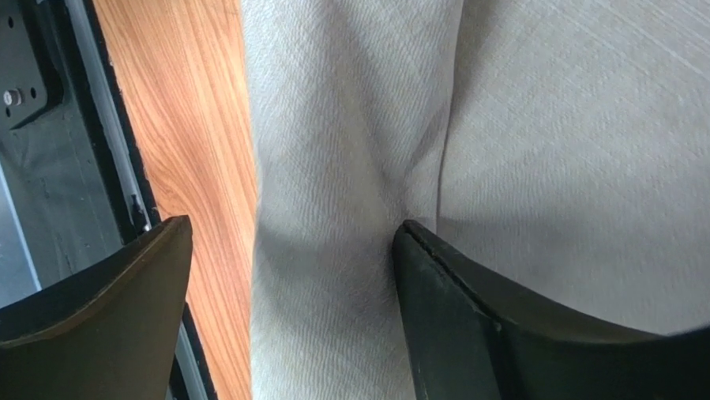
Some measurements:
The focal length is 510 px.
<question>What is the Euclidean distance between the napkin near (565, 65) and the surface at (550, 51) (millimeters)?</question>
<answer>5 mm</answer>
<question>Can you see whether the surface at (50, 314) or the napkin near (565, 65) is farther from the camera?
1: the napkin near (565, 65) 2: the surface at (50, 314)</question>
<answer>1</answer>
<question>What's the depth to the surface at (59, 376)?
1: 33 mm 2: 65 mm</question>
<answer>2</answer>
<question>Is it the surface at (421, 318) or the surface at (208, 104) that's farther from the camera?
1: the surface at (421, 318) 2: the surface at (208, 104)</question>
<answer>2</answer>
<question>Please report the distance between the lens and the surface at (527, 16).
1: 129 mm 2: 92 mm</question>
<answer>1</answer>
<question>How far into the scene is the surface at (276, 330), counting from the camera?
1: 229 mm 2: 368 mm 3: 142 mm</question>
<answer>3</answer>
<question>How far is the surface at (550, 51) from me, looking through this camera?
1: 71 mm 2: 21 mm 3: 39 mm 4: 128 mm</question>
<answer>4</answer>
